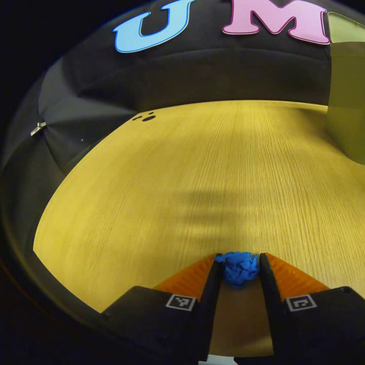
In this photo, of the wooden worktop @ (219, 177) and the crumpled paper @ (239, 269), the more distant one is the wooden worktop.
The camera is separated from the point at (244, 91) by 467 millimeters.
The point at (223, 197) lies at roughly 198 millimeters from the camera.
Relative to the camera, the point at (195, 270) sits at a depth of 111 millimeters.
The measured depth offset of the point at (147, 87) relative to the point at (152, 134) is 113 millimeters.
